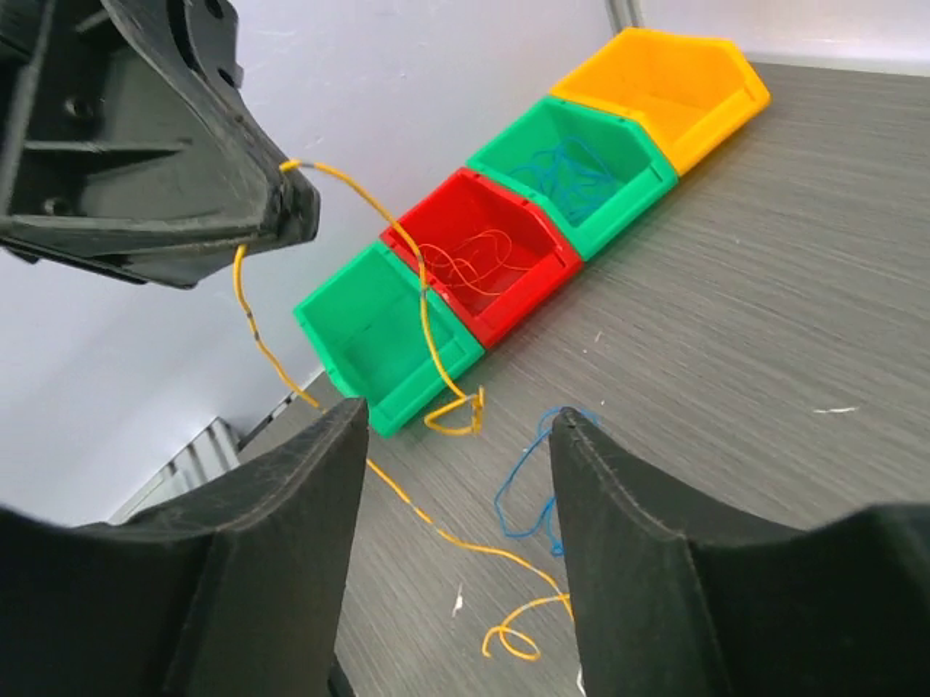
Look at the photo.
Query: Suppose the image is cut down the middle and the two halves trade places. Would the orange bin at pixel (689, 87) then sit in the left-hand half?
Result: yes
Query: Should the operator aim the camera further left or right to push the orange bin at pixel (689, 87) out of the frame sooner?
Result: left
